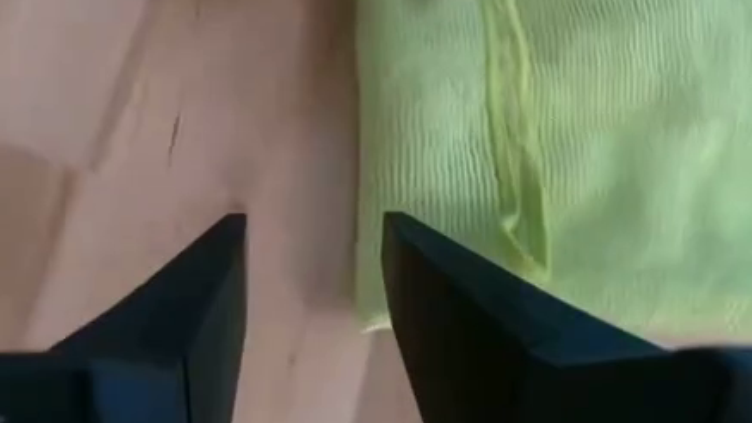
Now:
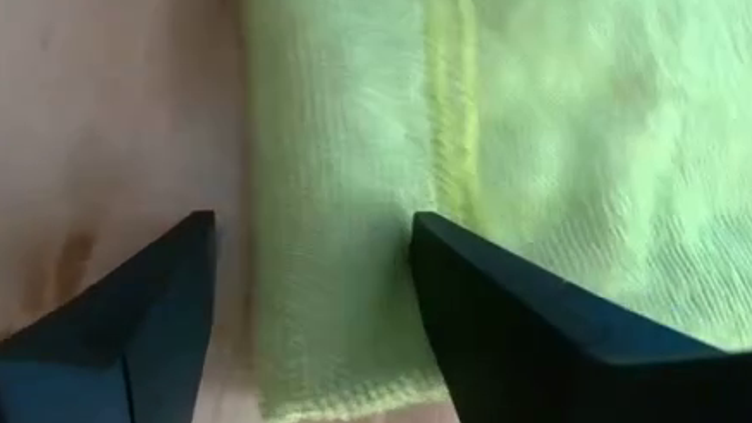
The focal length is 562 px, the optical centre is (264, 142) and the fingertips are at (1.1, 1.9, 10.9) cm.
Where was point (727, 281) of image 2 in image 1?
out of view
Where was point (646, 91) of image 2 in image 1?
[691, 108]
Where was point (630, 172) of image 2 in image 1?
[673, 173]
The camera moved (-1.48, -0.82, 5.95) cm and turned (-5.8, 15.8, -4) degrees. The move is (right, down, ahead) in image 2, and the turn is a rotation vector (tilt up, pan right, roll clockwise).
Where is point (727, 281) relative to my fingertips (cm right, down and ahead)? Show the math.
Same point in image 1: out of view, so can't triangulate
Estimated depth ~ 13.4 cm
Right of the camera ~ 11.2 cm
Down from the camera ~ 3.4 cm
Offset = (right, down, depth) - fingertips = (11.2, 3.4, 13.4) - (1.1, 1.9, 10.9) = (10.1, 1.5, 2.5) cm
If I closed now, would that point be between the fingertips? no
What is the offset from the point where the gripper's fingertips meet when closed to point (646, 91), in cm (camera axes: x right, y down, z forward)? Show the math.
Same point in image 1: (691, 108)
Lens distortion: small
Corrected for the turn = (691, 108) rotated by (5.8, -15.8, 4) degrees = (490, 80)
Disparity in x = 490 - 646 = -156 px
Pixels from centre = 490 - 264 = 226 px
Depth = (focal length * move right - pixels from centre * move ahead) / disparity = (562 * (-1.48) - 226 * 5.95) / (-156) = (-831.76 - 1344.7) / (-156) = -2176.46 / (-156) = 14.0 cm
Right of the camera ~ 9.7 cm
Down from the camera ~ -1.3 cm
Offset = (right, down, depth) - fingertips = (9.7, -1.3, 14.0) - (1.1, 1.9, 10.9) = (8.6, -3.2, 3.1) cm
If I closed now, would that point be between the fingertips? no
